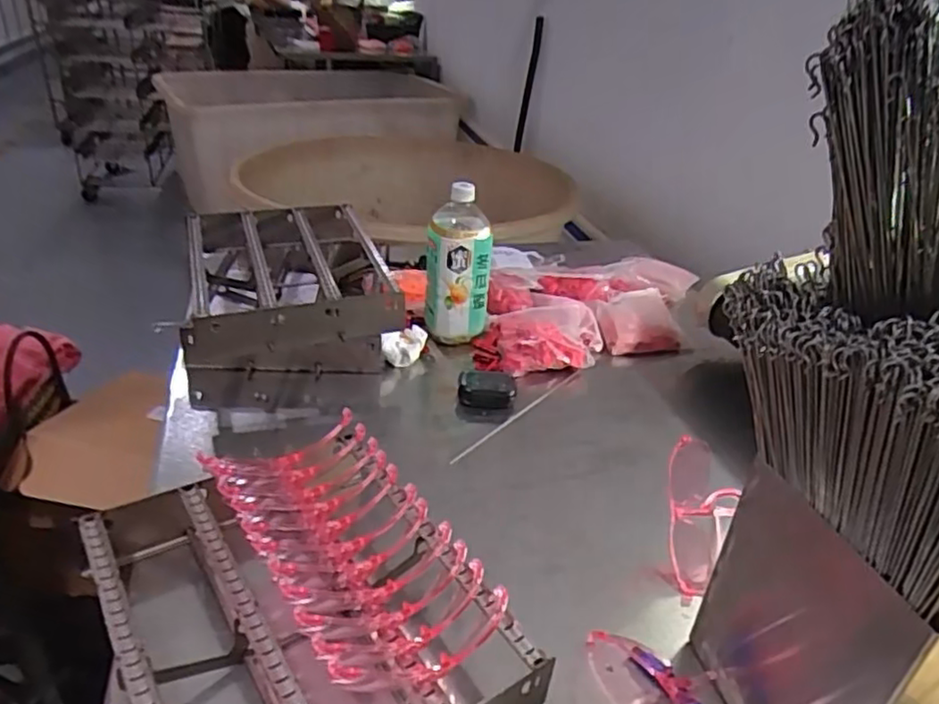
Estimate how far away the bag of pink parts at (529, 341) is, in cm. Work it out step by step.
Opposite edges: (472, 345), (598, 329)
True span ≈ 18.6 cm
Span in pixels = √((598 − 472)² + (345 − 329)²) = 127 px
Focal length ≈ 670 px
Depth = focal length × true span / span in pixels = 670 × 18.6 / 127 = 98.1 cm
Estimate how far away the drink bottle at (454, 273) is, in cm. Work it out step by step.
Opposite edges: (463, 181), (453, 345)
True span ≈ 23.1 cm
Span in pixels = √((463 − 453)² + (345 − 181)²) = 164 px
Depth = focal length × true span / span in pixels = 670 × 23.1 / 164 = 94.4 cm
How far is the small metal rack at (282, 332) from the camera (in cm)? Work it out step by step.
Opposite edges: (180, 328), (404, 328)
True span ≈ 31.8 cm
Span in pixels = 404 − 180 = 224 px
Depth = focal length × true span / span in pixels = 670 × 31.8 / 224 = 95.1 cm
